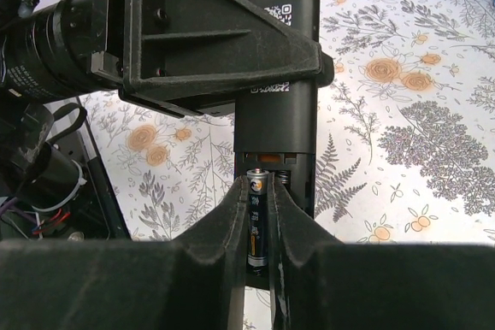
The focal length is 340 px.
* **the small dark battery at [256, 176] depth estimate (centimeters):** 14
